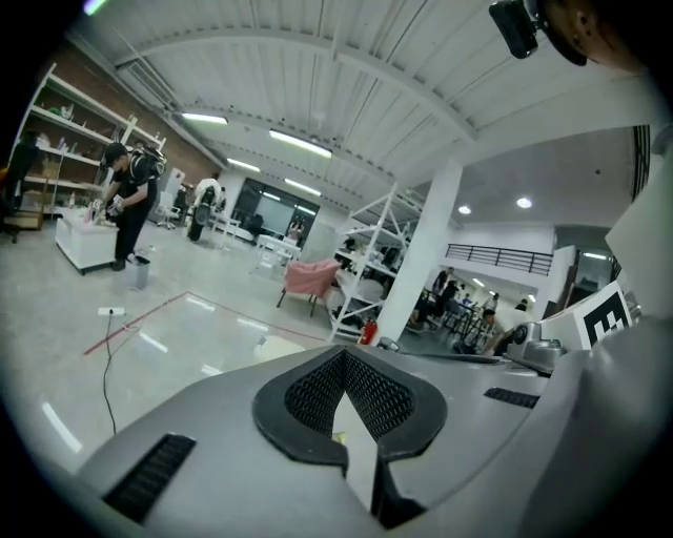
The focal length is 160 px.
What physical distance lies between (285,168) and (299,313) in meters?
4.276

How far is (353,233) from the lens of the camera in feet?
8.710

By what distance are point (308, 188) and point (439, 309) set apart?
15.719ft

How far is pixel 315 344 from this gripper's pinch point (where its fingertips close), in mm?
1660

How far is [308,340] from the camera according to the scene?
157.1 centimetres

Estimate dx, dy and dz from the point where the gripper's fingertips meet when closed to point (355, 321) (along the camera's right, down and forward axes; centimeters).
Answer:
(19.9, 63.2, 190.9)

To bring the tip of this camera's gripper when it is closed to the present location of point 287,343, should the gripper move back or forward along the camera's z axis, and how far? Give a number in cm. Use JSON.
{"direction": "forward", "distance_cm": 74.0}

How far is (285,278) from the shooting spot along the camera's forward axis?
208.6cm

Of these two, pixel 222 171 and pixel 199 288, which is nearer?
pixel 199 288

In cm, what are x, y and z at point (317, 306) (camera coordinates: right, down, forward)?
(-38.1, 62.2, 257.3)

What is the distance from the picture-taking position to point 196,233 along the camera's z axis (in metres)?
2.742

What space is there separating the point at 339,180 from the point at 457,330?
4.924m

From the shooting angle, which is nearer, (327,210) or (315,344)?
(315,344)

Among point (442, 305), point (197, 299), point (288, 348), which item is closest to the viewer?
point (288, 348)

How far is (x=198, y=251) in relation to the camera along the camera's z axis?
7.930 feet

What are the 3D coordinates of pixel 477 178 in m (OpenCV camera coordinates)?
(2.353, -1.554, 1.994)

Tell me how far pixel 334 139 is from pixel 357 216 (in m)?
1.530

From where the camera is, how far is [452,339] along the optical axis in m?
2.722

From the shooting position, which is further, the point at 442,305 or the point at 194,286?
the point at 442,305

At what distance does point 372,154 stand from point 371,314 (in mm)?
2695

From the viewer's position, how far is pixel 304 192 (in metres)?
4.896

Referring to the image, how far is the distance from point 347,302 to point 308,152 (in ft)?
11.105

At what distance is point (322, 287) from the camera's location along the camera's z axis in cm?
214.9

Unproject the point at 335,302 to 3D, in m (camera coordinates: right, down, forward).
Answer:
(-0.066, 0.530, 2.486)

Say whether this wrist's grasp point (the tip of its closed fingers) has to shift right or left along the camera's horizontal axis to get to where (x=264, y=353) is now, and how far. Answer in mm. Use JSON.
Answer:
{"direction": "left", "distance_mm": 387}

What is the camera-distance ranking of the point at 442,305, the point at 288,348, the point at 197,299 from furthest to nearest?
the point at 442,305 > the point at 197,299 > the point at 288,348

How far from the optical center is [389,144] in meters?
2.038
